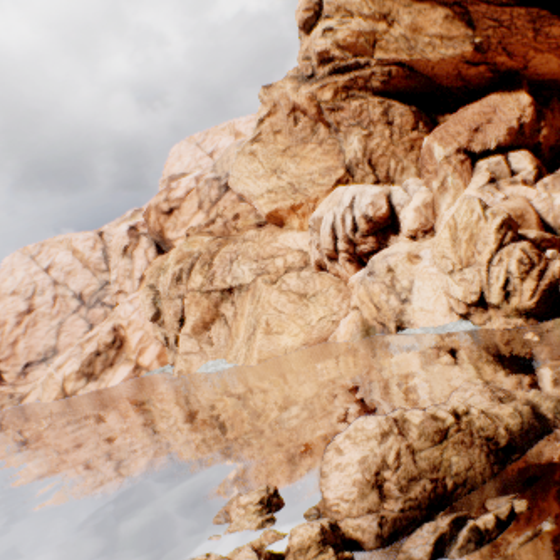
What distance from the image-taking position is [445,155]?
42102mm

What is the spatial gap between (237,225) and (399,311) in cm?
3565

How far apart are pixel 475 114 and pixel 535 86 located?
27.9ft

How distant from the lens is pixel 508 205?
37436 millimetres

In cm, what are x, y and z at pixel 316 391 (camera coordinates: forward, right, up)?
(3152, 217, -672)

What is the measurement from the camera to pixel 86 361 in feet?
247

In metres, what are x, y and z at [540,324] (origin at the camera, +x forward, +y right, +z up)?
(30.55, 15.23, -2.65)

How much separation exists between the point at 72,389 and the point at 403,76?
57398mm

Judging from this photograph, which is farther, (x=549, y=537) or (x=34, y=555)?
(x=34, y=555)

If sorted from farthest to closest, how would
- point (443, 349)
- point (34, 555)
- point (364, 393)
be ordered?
point (443, 349), point (364, 393), point (34, 555)

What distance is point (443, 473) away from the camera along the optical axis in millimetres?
14143

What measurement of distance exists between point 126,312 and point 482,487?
232 ft

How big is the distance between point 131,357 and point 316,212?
35550mm

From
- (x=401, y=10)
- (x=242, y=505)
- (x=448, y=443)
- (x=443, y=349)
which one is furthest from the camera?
(x=401, y=10)

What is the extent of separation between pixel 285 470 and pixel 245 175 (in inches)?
1988

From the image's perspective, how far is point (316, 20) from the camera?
173 ft

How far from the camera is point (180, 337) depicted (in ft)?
200

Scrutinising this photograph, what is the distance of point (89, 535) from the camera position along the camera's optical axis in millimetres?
20011

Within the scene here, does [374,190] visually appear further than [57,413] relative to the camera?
No

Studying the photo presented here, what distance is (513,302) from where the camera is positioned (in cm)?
3102

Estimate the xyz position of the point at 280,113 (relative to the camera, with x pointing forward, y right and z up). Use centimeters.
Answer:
(6095, 19, 1826)

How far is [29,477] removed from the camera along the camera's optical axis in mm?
33121

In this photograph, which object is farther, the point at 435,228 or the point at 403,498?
the point at 435,228
